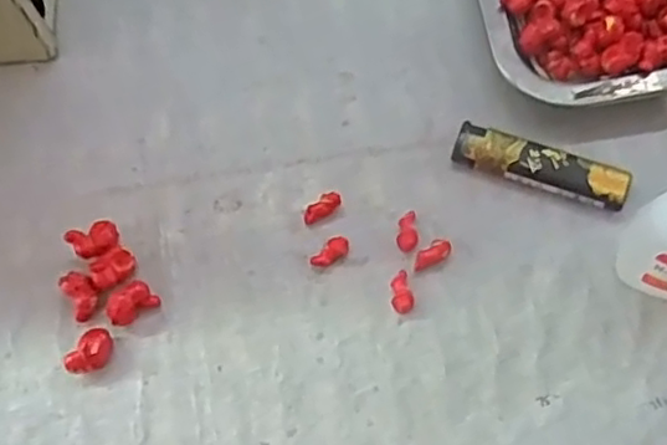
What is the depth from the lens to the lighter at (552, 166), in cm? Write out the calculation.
Opposite edges: (455, 140), (629, 194)
True size parallel to the image plane ≈ 8.3 cm
Apparent size = sqrt((629 - 455)^2 + (194 - 140)^2) = 182 px
Focal length ≈ 770 px
Distance = focal length * true size / apparent size = 770 * 8.3 / 182 = 35.1 cm
